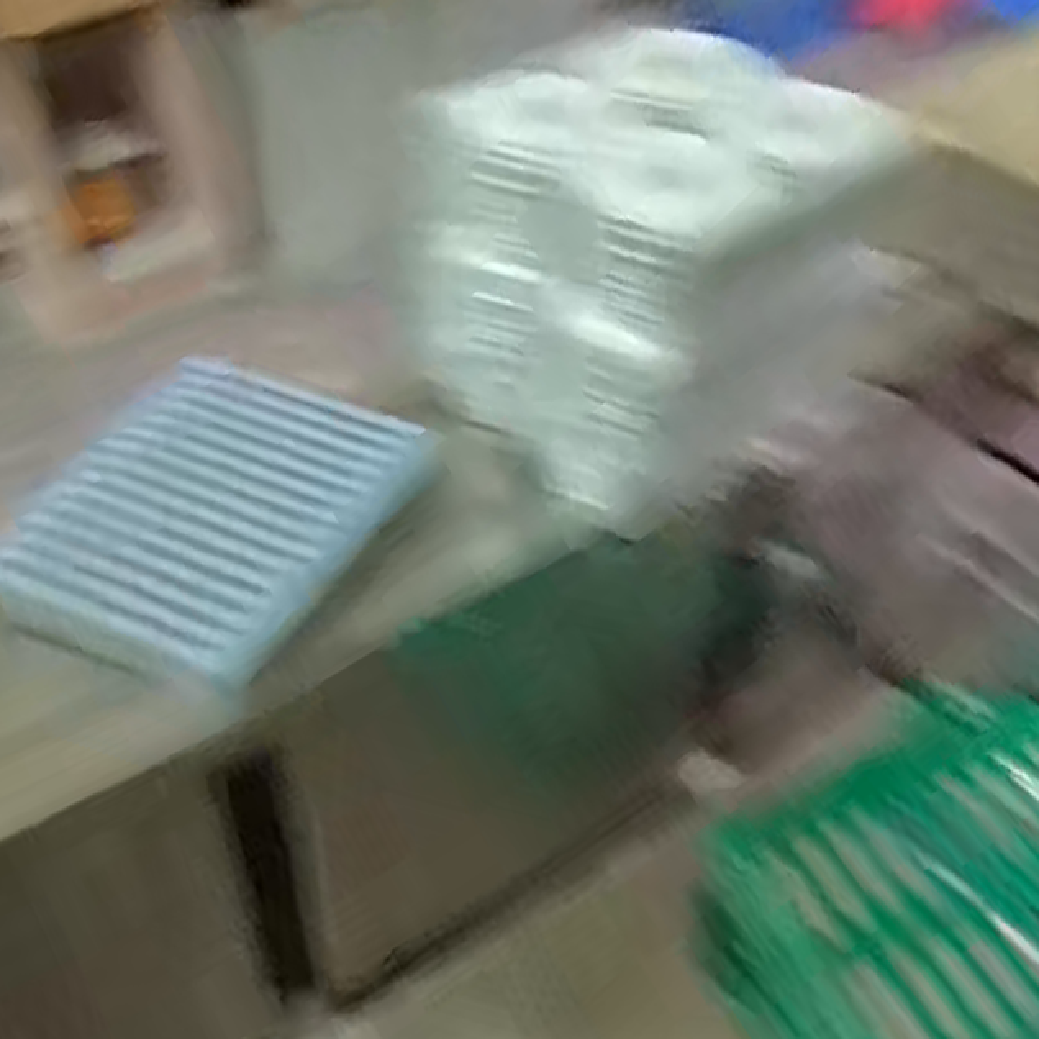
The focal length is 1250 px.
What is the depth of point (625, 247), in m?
0.46
